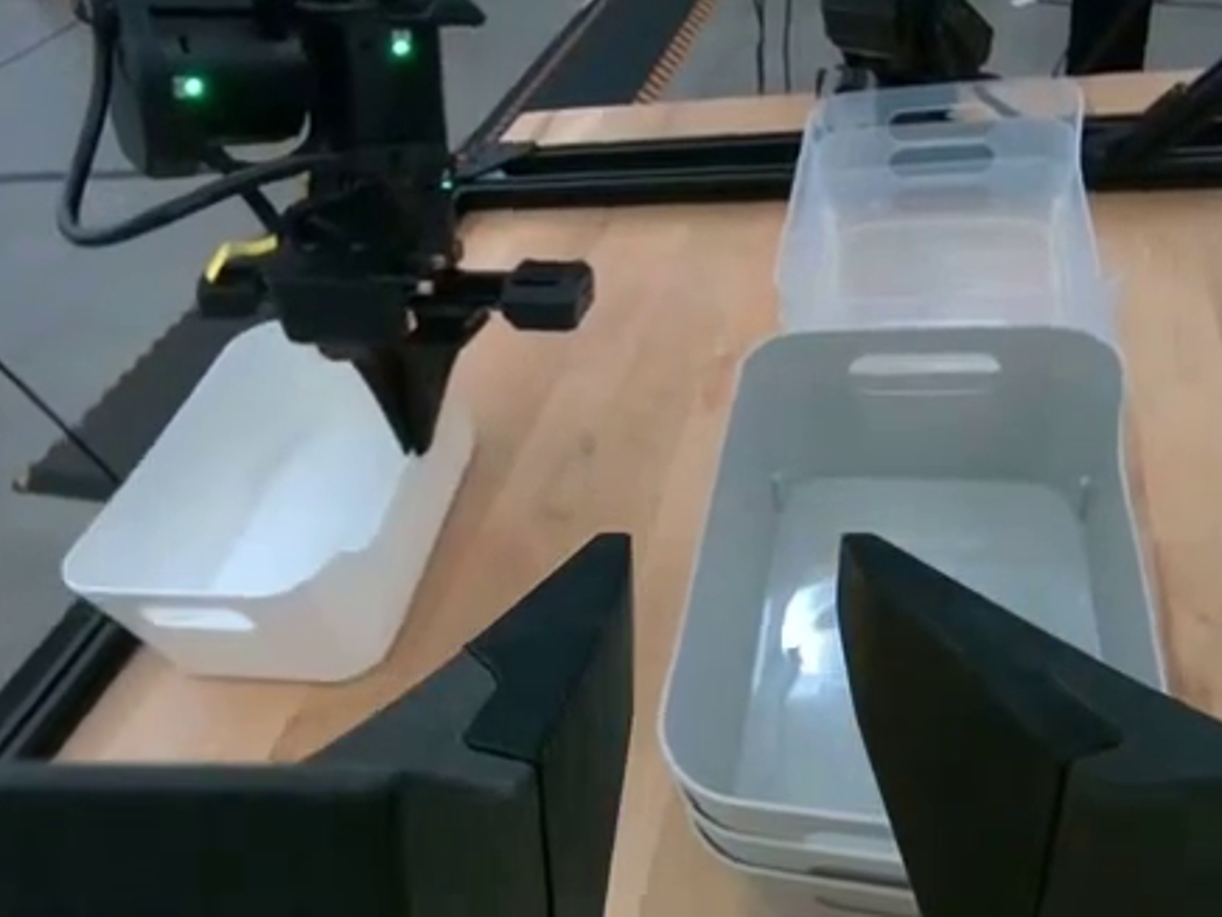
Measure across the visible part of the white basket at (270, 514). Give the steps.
True size ~ 15.5 cm
Edge pixels: (144, 458), (418, 580)
Apparent size = sqrt((418 - 144)**2 + (580 - 458)**2) = 300 px
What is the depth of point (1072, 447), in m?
0.36
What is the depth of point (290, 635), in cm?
40.4
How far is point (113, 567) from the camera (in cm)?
42.5
